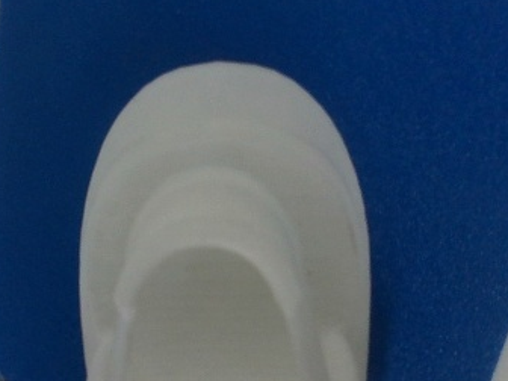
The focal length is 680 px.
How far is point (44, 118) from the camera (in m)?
0.147
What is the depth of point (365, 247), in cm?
15.0
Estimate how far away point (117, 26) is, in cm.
14.2
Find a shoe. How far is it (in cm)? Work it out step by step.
Position in the image: (224, 274)
Edge pixels: (80, 294), (368, 294)
Size in pixels = 368 − 80 = 288 px
Real size ≈ 6.4 cm
Depth = focal length × real size ÷ size in pixels = 680 × 6.4 ÷ 288 = 15.1 cm
